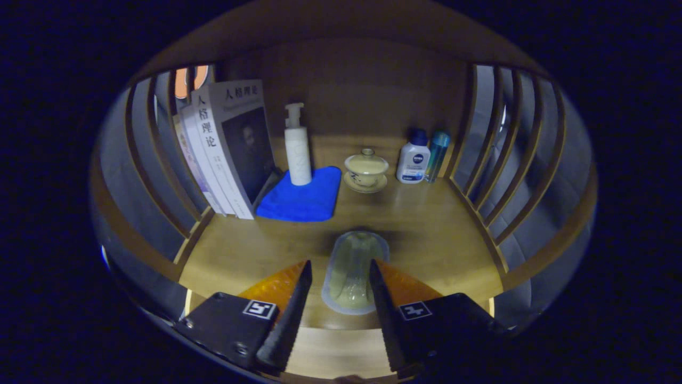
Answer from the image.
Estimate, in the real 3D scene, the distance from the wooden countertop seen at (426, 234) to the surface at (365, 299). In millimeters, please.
162
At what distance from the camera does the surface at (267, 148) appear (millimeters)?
321
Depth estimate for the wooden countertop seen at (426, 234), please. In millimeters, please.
248
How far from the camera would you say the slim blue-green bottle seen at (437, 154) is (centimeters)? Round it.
32
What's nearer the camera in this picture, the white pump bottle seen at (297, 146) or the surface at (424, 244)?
surface at (424, 244)
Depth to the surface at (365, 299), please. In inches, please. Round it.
5
